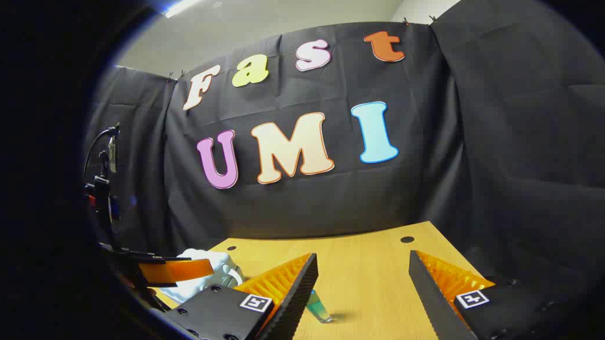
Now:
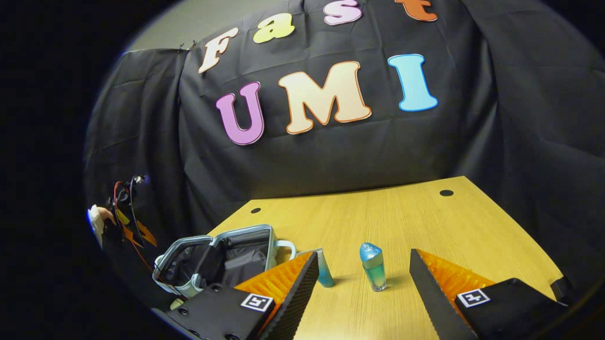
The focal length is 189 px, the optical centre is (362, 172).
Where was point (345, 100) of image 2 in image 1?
[310, 152]
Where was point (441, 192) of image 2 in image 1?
[402, 239]
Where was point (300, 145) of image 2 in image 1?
[271, 193]
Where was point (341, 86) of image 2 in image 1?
[307, 138]
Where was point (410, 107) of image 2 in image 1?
[370, 159]
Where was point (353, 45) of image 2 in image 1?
[320, 94]
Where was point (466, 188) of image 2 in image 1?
[428, 234]
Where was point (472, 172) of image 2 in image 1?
[436, 216]
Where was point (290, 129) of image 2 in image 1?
[260, 179]
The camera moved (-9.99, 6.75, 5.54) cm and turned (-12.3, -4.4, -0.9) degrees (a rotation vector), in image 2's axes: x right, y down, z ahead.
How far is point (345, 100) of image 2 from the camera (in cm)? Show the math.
Same point in image 1: (310, 152)
Lens distortion: too large to triangulate
Estimated depth ≈ 75.6 cm
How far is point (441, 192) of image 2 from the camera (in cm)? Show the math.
Same point in image 1: (402, 239)
Lens distortion: too large to triangulate
Estimated depth ≈ 71.6 cm
